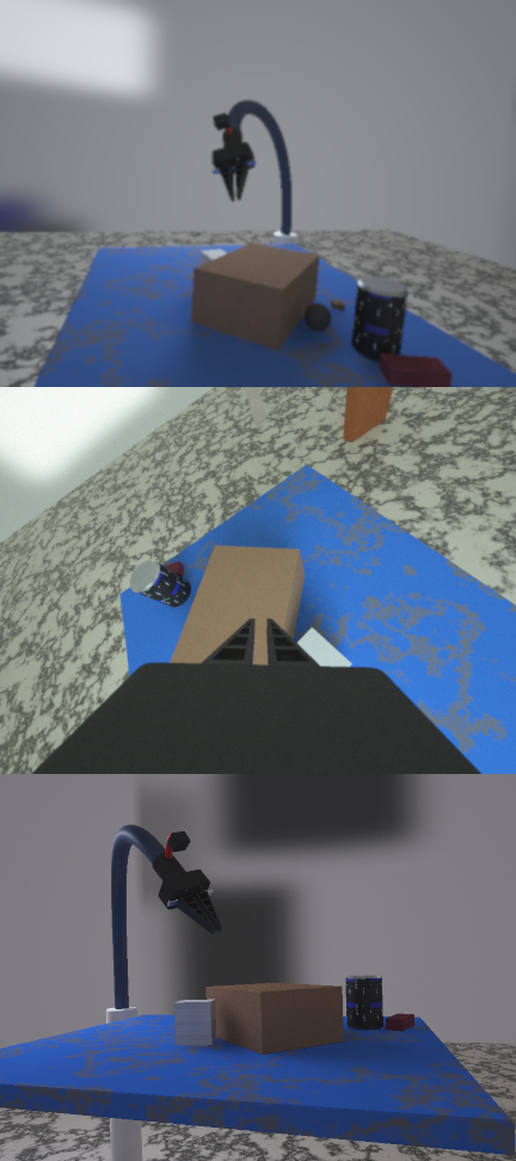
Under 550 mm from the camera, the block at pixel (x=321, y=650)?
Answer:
yes
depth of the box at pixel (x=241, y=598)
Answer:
approximately 298 mm
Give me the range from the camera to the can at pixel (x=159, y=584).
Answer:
approximately 374 mm
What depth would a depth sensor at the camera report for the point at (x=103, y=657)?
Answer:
approximately 1610 mm
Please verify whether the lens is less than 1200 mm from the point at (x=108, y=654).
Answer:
no
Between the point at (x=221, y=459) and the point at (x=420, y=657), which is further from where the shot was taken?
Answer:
the point at (x=221, y=459)
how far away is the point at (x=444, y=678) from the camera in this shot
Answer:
approximately 258 mm
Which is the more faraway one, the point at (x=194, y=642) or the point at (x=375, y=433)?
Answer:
the point at (x=375, y=433)
